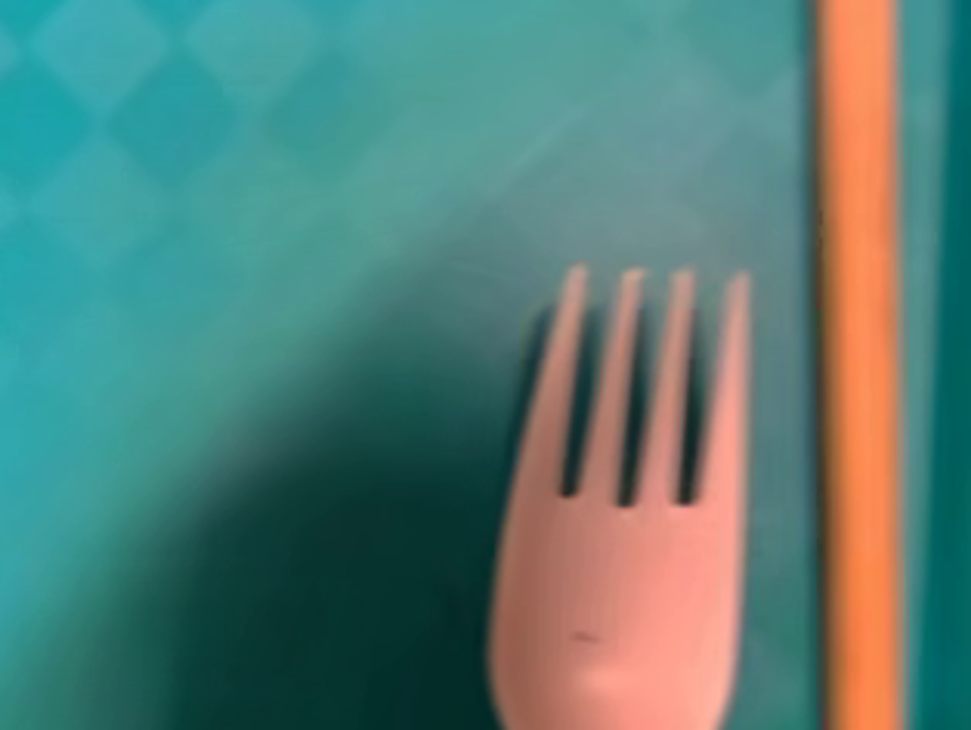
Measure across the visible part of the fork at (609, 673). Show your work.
Physical size: about 2.6 cm
Endpoints: (491, 667), (732, 681)
Size in the image = sqrt((732 - 491)^2 + (681 - 667)^2) = 241 px
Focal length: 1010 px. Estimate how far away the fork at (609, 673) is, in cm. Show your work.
Depth = focal length * physical size / size in the image = 1010 * 2.6 / 241 = 10.9 cm
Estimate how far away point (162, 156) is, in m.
0.112
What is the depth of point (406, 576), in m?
0.112
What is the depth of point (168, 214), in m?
0.112
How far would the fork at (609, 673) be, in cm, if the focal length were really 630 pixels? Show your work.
Depth = focal length * physical size / size in the image = 630 * 2.6 / 241 = 6.8 cm
